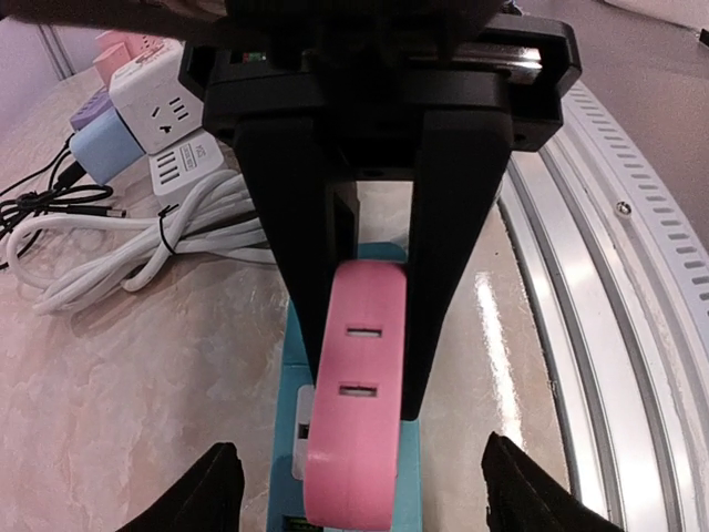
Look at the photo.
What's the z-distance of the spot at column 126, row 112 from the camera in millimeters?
The depth is 210 millimeters.
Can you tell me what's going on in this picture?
A black gripper is holding a pink slotted block above a blue object on a pale, marbled surface, with white and black cables and some adapters nearby.
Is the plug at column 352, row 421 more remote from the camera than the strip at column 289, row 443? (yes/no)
no
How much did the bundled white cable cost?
The photo can't tell me that.
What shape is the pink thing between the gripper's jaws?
A long rectangular block
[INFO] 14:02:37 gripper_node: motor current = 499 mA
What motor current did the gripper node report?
499 mA
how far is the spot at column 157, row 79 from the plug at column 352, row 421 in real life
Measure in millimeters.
My estimate is 234 millimeters.
